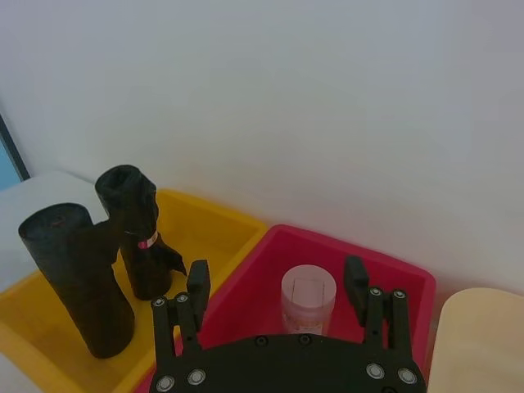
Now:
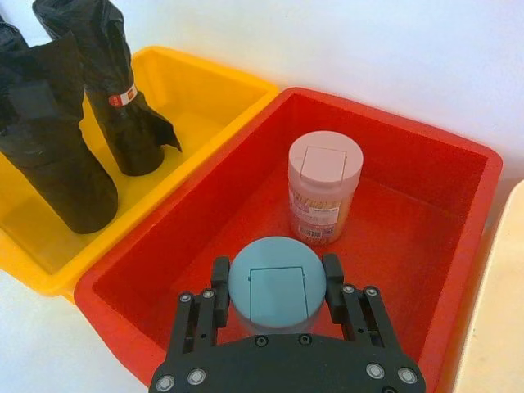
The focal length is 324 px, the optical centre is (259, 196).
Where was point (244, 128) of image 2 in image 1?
[243, 262]
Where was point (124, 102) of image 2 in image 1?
[148, 245]
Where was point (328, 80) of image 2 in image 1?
[304, 219]
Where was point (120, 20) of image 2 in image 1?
[154, 191]
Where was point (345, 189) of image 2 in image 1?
[325, 312]
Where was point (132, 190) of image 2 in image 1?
[144, 313]
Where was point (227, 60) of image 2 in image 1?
[223, 201]
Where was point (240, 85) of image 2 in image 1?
[236, 222]
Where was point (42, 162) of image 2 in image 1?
[88, 301]
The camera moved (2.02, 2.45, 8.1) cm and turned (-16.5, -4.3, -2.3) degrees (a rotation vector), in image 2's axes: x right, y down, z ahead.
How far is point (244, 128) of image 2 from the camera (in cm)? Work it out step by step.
Same point in image 1: (243, 262)
Lens distortion: small
Without the rotation = (243, 262) rotated by (16.5, 4.3, 2.3) degrees = (267, 168)
Disparity in y = 168 − 128 = 40 px
Pixels from centre = 168 − 196 = -28 px
Depth = (focal length × move down − pixels from centre × move ahead) ÷ disparity = (324 × 2.45 − (-28) × 8.1) ÷ 40 = (793.8 − (-226.8)) ÷ 40 = 1020.6 ÷ 40 = 25.5 cm
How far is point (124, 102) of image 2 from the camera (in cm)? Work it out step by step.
Same point in image 1: (148, 245)
Lens distortion: small
Without the rotation = (148, 245) rotated by (16.5, 4.3, 2.3) degrees = (175, 147)
Disparity in x = 175 − 124 = 51 px
Pixels from centre = 175 − 259 = -84 px
Depth = (focal length × move right − pixels from centre × move ahead) ÷ disparity = (324 × 2.02 − (-84) × 8.1) ÷ 51 = (654.48 − (-680.4)) ÷ 51 = 1334.88 ÷ 51 = 26.2 cm
